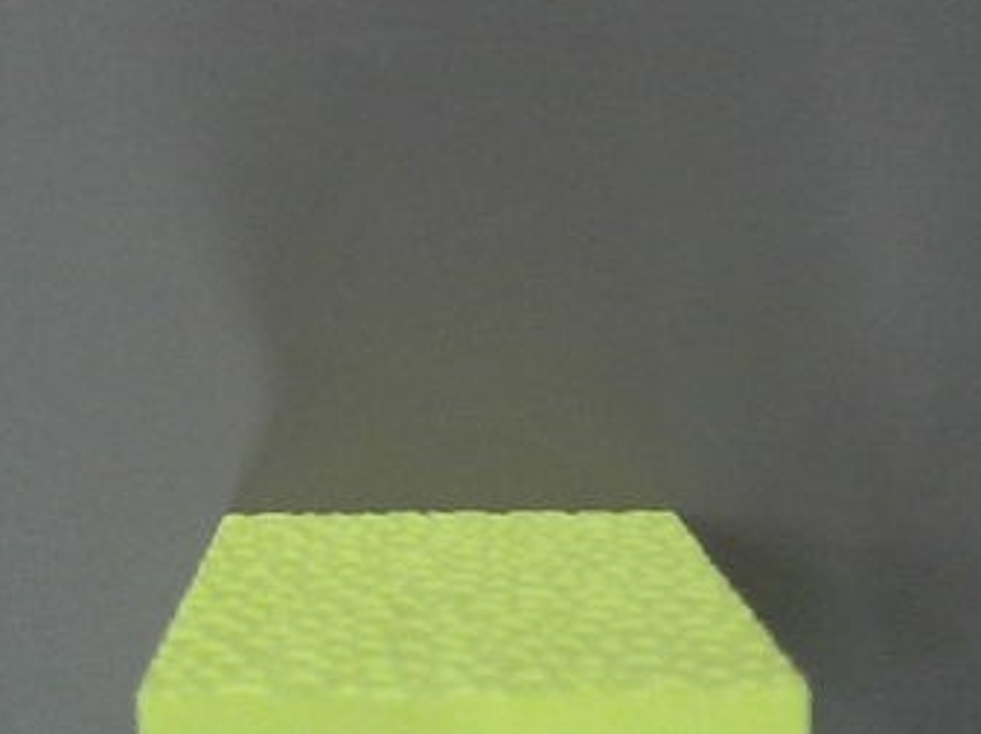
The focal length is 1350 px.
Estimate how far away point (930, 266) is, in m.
0.18
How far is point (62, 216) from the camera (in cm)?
18.1
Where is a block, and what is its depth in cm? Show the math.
Pixel: (403, 709)
Edges: (138, 710), (807, 710)
Size in the image = 807 - 138 = 669 px
True size: about 6.0 cm
Depth = focal length * true size / size in the image = 1350 * 6.0 / 669 = 12.1 cm
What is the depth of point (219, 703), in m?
0.12
